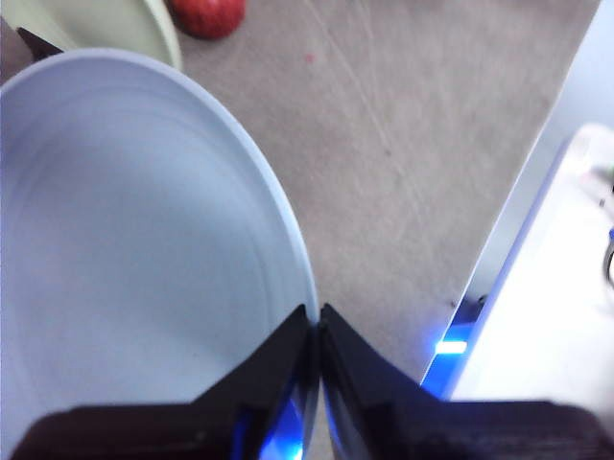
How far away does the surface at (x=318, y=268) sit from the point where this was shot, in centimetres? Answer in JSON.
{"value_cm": 41.6}

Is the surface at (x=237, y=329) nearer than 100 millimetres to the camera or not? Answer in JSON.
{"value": false}

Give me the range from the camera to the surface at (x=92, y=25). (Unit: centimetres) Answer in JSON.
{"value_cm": 36.9}

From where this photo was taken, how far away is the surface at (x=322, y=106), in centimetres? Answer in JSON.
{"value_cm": 44.7}

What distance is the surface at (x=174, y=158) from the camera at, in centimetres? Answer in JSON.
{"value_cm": 15.3}

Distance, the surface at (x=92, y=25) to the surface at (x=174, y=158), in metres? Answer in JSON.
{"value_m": 0.296}

